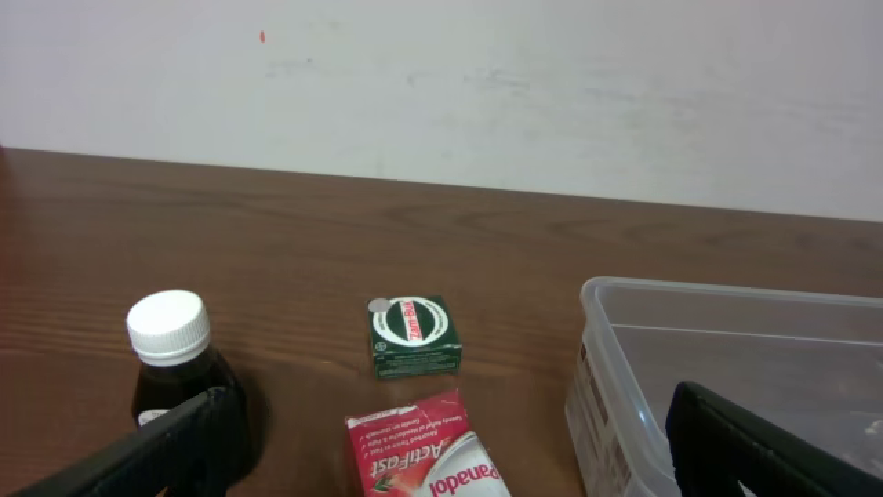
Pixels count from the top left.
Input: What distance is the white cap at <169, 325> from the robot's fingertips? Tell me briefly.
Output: Close to 15.4 centimetres.
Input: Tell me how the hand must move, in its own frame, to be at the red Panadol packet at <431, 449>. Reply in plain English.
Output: Should be 0.7 centimetres to the left, 12.7 centimetres down and 9.5 centimetres forward.
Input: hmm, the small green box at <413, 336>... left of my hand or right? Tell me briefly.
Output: left
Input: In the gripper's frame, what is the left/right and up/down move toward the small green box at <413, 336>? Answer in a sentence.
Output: The in-plane displacement from the gripper axis to the small green box at <413, 336> amounts to 2.2 centimetres to the left and 12.6 centimetres down.
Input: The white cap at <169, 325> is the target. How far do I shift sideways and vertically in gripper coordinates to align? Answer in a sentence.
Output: To line the gripper up with the white cap at <169, 325> in its own frame, it should move 11.9 centimetres to the left and 4.2 centimetres down.
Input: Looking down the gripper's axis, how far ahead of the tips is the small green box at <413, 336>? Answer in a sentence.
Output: I'd say 19.2 centimetres.
